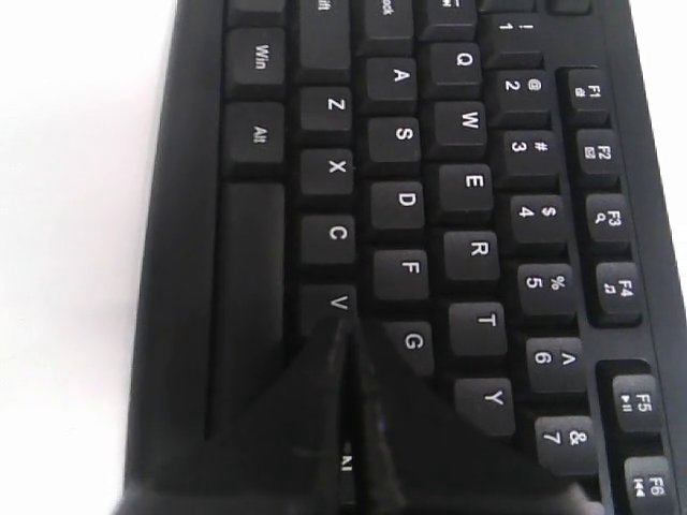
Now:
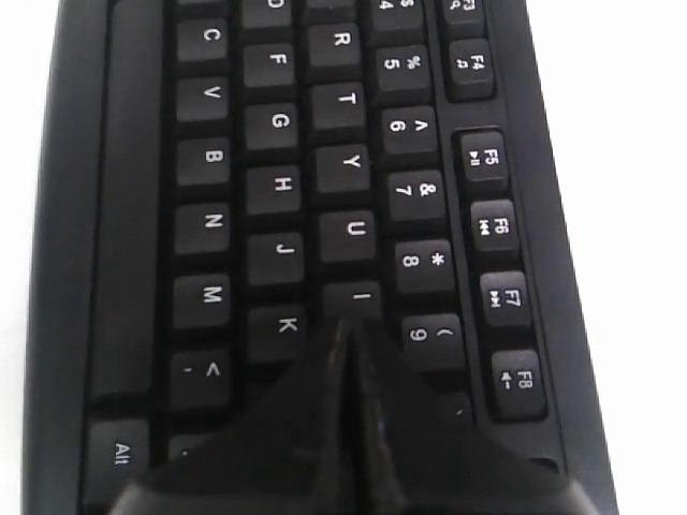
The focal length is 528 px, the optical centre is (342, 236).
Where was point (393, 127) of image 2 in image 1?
[538, 358]
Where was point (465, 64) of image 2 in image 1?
[612, 289]
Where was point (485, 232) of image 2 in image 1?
[640, 493]
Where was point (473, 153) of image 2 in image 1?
[625, 397]
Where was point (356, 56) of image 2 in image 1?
[495, 270]
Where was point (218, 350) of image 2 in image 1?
out of view
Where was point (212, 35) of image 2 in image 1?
[337, 234]
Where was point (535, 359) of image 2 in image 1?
out of view
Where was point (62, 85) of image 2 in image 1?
[166, 275]
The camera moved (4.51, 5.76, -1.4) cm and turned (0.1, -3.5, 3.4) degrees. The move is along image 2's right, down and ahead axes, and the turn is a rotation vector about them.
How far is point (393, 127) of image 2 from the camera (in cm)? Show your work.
Match in image 1: (538, 358)
Lens distortion: small
Without the rotation = (538, 358) rotated by (-0.1, 3.5, -3.4) degrees = (583, 349)
Parallax in y = 349 - 127 = 222 px
Pixels from centre = 349 - 236 = 113 px
Depth = (focal length · move down - pixels from centre · move ahead) / parallax = (528 · 5.76 - 113 · (-1.4)) / 222 = (3041.28 - (-158.2)) / 222 = 3199.48 / 222 = 14.4 cm
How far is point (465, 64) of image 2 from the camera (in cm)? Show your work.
Match in image 1: (612, 289)
Lens distortion: small
Without the rotation = (612, 289) rotated by (-0.1, 3.5, -3.4) degrees = (657, 274)
Parallax in y = 274 - 64 = 210 px
Pixels from centre = 274 - 236 = 38 px
Depth = (focal length · move down - pixels from centre · move ahead) / parallax = (528 · 5.76 - 38 · (-1.4)) / 210 = (3041.28 - (-53.2)) / 210 = 3094.48 / 210 = 14.7 cm
